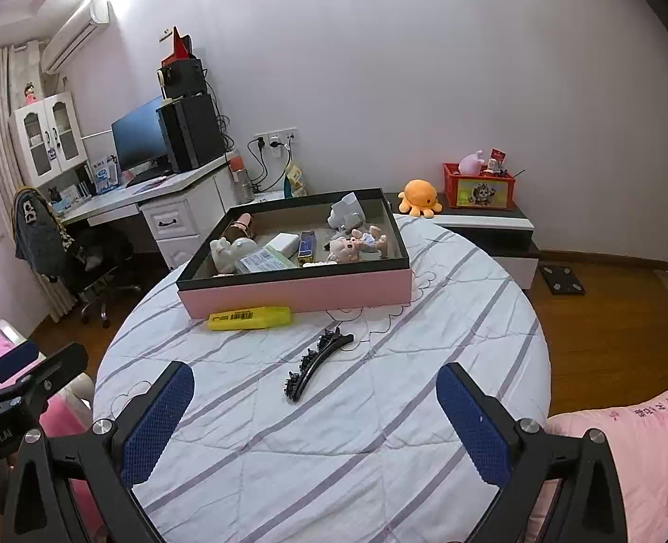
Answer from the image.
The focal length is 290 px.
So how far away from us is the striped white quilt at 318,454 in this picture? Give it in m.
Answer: 0.190 meters.
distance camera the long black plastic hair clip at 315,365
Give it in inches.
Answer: About 10.3 inches.
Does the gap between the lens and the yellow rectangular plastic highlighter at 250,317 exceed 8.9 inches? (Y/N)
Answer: Y
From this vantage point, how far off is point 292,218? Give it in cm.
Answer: 51.2 centimeters from the camera.
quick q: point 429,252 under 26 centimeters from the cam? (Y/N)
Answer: N
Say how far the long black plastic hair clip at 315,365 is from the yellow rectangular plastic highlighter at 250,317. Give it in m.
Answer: roughly 0.101 meters
